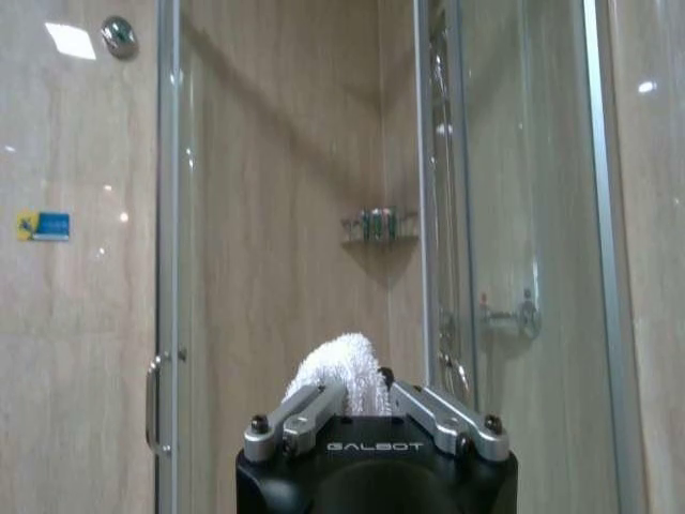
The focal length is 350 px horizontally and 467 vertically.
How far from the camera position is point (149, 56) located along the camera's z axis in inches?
45.62

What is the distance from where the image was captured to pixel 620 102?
66.8 cm

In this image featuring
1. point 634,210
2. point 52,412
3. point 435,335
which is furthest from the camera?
point 52,412

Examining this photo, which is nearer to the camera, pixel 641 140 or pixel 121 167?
pixel 641 140

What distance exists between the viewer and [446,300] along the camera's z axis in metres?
0.563

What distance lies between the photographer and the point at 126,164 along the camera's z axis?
43.88 inches

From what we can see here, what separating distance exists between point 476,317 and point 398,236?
81.3cm

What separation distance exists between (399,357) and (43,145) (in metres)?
1.289

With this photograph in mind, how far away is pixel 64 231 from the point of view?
103.4 cm

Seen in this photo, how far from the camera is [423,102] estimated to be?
572 millimetres

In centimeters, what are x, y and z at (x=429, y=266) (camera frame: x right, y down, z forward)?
(13.3, 0.7, 56.2)

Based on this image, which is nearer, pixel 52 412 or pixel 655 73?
pixel 655 73

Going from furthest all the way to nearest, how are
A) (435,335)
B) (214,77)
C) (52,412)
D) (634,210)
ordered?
(214,77)
(52,412)
(634,210)
(435,335)

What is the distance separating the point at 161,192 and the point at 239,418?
2.206ft

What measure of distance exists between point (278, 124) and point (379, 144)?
17.50 inches

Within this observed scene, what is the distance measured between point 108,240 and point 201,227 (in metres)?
0.272

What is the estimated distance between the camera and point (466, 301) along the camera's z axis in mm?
555

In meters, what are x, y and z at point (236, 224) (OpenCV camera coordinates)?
(-0.395, -0.096, 1.247)

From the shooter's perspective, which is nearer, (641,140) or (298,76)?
(641,140)

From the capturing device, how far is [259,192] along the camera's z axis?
1293 millimetres

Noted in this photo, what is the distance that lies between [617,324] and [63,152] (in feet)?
4.796

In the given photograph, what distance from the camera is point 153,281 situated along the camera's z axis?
3.655ft

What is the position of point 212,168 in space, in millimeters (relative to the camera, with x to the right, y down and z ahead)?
(-469, -240, 1220)
